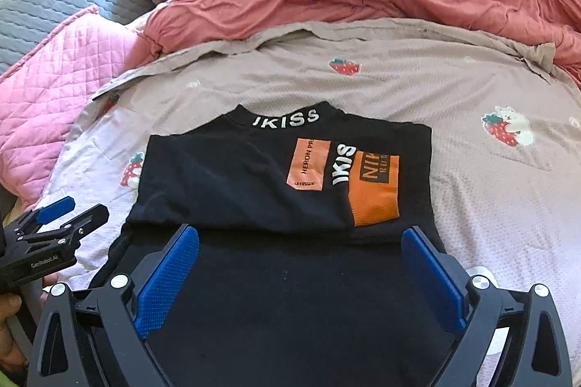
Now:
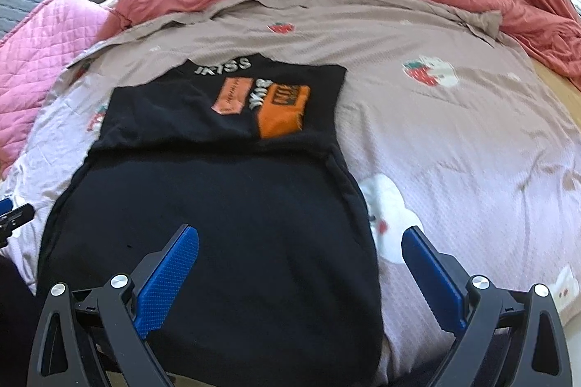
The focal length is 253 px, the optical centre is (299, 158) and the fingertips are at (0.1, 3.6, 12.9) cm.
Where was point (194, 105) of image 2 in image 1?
[262, 177]
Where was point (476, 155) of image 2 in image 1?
[554, 227]
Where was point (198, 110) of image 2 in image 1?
[269, 185]
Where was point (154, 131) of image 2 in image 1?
[213, 209]
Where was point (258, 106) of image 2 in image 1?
[344, 182]
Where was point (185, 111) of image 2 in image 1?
[252, 184]
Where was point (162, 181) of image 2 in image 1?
[232, 277]
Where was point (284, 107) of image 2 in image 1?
[376, 185]
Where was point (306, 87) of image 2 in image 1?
[395, 156]
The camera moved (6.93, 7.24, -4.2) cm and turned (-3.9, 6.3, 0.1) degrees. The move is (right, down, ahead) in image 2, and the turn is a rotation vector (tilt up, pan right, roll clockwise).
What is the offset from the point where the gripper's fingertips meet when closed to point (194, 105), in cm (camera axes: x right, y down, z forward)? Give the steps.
Match in image 1: (262, 177)
Lens distortion: too large to triangulate
Estimated depth ≈ 31.3 cm
Right of the camera ≈ -14.2 cm
Down from the camera ≈ -7.1 cm
Offset = (right, down, depth) − fingertips = (-14.2, -7.1, 31.3) − (0.1, 3.6, 12.9) = (-14.3, -10.7, 18.4) cm
Is that point where the fingertips would close? no
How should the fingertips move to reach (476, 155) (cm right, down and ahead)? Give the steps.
Match in image 1: (554, 227)
Lens distortion: too large to triangulate
Estimated depth ≈ 25.2 cm
Right of the camera ≈ 21.3 cm
Down from the camera ≈ -0.3 cm
Offset = (right, down, depth) − fingertips = (21.3, -0.3, 25.2) − (0.1, 3.6, 12.9) = (21.2, -3.9, 12.3) cm
Is that point where the fingertips would close? no
